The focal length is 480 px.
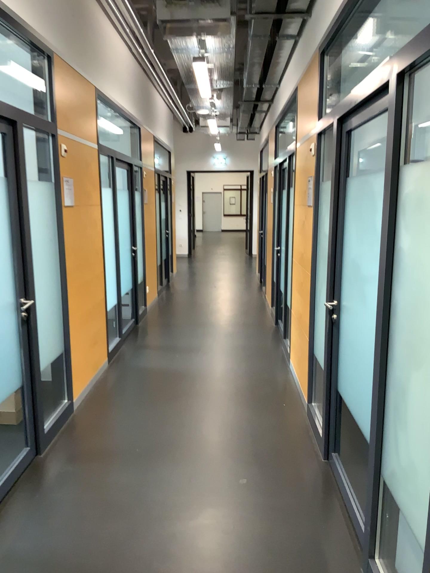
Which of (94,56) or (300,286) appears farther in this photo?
(94,56)

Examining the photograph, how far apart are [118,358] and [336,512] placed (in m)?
2.88

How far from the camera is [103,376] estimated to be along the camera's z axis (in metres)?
4.30

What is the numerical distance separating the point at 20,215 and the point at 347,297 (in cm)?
192

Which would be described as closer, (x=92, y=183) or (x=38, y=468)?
(x=38, y=468)

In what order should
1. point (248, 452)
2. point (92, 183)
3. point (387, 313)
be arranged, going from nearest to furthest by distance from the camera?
point (387, 313) → point (248, 452) → point (92, 183)

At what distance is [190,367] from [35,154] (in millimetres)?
2382

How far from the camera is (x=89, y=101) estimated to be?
13.4 ft

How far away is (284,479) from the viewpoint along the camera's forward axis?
2.75m

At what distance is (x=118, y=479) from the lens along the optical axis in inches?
109

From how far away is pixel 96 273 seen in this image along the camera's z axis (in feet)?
13.9

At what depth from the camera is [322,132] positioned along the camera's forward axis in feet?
10.6

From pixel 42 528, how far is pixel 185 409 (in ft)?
4.84

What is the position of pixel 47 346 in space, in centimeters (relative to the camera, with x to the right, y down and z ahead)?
(-114, 45, 325)

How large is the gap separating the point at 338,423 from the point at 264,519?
80cm

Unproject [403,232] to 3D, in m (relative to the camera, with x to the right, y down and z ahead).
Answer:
(0.68, -0.17, 1.72)

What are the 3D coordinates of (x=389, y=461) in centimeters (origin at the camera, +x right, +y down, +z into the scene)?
(65, 67, 177)

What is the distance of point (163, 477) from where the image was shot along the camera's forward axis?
2.78 meters

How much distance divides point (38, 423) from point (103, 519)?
0.89 m

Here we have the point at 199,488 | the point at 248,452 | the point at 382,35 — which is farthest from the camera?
the point at 382,35

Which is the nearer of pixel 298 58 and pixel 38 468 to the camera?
pixel 38 468

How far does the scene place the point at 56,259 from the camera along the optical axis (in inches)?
133

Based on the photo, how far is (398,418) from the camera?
1715 millimetres
